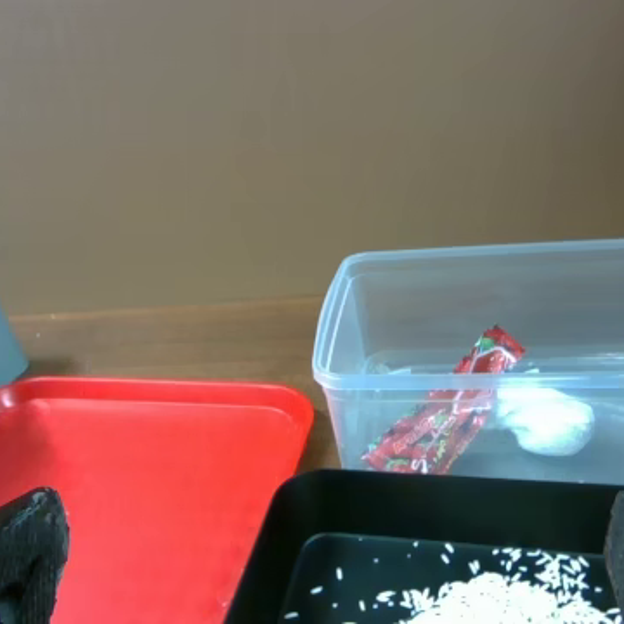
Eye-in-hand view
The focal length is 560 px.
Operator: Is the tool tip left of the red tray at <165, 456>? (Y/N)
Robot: N.
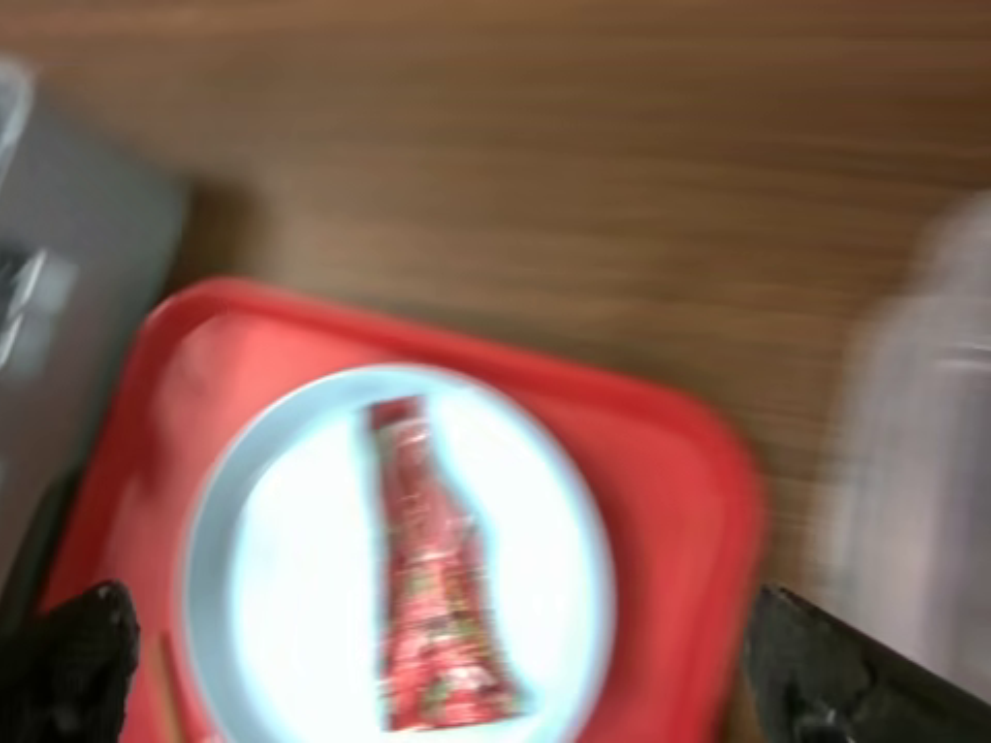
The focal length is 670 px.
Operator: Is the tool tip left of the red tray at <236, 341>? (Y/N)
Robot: N.
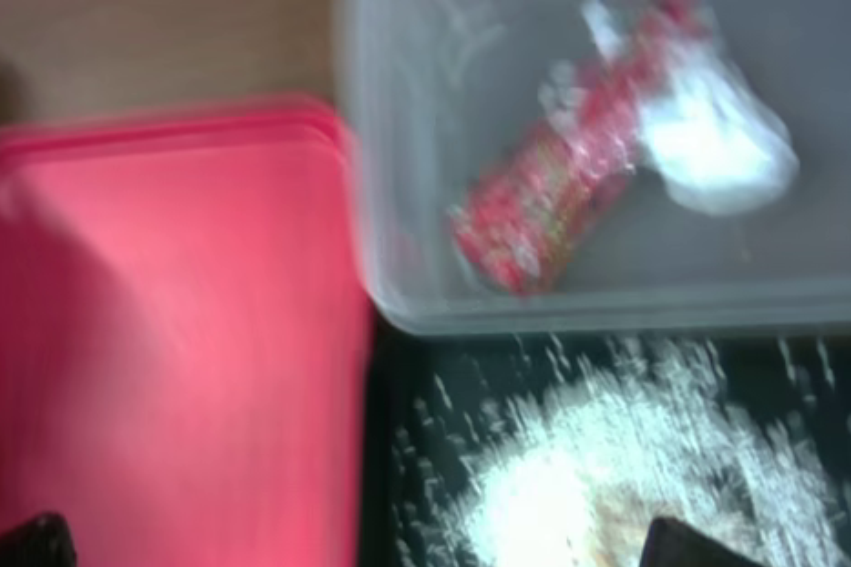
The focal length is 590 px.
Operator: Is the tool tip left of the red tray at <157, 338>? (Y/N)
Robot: N.
